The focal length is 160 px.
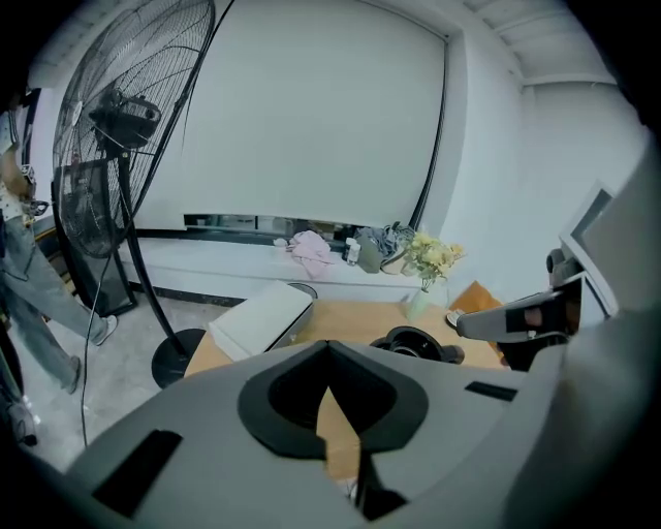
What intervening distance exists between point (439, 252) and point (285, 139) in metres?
0.894

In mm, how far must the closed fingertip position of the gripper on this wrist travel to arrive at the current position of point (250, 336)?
272

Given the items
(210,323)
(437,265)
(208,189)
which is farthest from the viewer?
(208,189)

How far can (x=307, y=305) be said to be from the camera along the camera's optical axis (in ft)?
1.380

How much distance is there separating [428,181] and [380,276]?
0.781 m

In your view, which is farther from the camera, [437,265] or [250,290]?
[250,290]

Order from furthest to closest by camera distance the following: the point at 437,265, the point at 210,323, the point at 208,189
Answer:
the point at 208,189 > the point at 437,265 > the point at 210,323

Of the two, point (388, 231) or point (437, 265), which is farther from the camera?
point (388, 231)

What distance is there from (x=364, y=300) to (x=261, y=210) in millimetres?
847

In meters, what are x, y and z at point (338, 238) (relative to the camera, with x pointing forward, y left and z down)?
(1.183, -0.083, -0.227)

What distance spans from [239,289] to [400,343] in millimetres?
905

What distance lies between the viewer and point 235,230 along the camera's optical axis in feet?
3.420

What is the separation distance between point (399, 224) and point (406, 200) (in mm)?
177

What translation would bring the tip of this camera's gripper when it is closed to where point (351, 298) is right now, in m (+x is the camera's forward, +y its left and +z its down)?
(0.876, -0.148, 0.144)

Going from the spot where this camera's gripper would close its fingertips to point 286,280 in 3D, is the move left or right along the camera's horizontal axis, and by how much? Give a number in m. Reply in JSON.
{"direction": "left", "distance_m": 0.244}

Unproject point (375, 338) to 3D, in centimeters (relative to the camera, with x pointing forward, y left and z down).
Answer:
(43.1, -14.3, 21.2)

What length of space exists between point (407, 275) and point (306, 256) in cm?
69.2

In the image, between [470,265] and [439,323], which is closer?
[439,323]

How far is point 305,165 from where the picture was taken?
769mm

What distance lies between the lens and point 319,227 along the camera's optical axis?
1132 mm

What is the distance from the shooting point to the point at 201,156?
24.34 inches

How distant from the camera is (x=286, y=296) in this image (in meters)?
0.432

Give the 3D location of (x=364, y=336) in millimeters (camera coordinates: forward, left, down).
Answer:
(434, -108, 204)

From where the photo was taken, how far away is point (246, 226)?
108.3 cm

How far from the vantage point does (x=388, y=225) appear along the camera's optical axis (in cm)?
101.6

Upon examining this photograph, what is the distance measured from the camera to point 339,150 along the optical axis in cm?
76.0

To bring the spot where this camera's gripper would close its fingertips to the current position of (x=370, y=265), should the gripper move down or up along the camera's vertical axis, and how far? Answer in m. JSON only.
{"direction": "up", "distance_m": 0.069}
